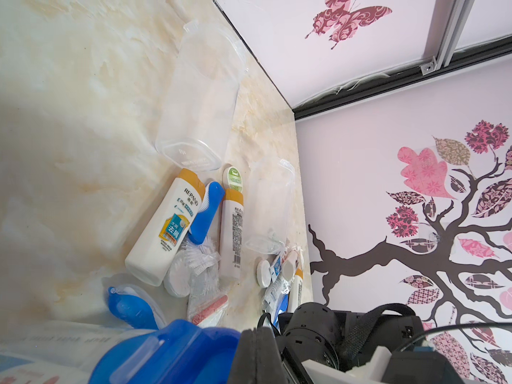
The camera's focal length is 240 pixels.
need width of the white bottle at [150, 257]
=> 1.4 inches
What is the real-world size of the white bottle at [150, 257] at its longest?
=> 4.6 inches
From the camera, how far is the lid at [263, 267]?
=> 17.1 inches
